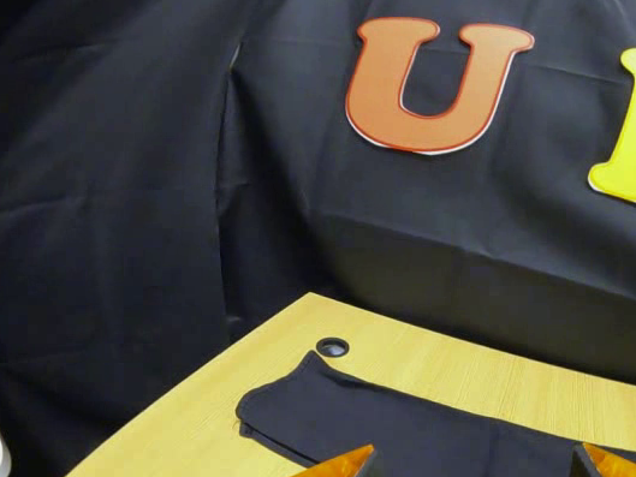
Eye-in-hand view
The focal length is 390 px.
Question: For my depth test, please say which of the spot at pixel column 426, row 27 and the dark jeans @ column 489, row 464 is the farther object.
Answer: spot at pixel column 426, row 27

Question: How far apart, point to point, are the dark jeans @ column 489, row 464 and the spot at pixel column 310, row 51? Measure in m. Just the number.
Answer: 0.824

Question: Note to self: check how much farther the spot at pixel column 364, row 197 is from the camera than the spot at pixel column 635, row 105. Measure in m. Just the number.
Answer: 0.278

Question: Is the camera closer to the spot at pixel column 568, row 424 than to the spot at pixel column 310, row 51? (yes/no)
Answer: Yes

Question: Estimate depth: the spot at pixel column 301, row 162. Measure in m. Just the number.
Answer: 0.731

